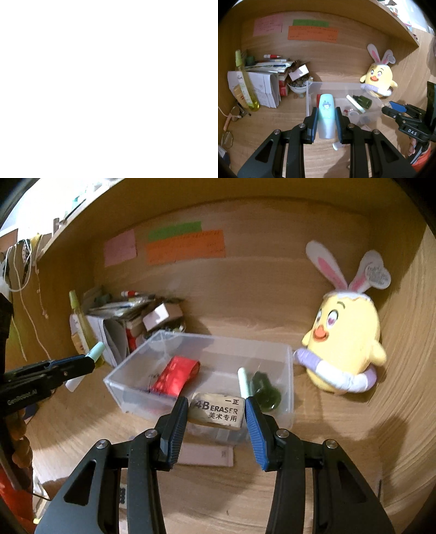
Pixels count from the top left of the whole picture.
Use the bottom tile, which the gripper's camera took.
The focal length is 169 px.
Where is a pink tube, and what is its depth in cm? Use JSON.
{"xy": [207, 455], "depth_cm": 19.8}
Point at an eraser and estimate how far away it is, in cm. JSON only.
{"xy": [216, 411], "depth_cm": 11.7}
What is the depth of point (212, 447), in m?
0.207
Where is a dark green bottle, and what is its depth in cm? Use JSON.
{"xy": [265, 393], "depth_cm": 21.7}
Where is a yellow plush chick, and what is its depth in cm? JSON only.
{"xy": [344, 348], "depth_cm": 19.1}
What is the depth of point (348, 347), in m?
0.187
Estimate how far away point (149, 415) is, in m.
0.236
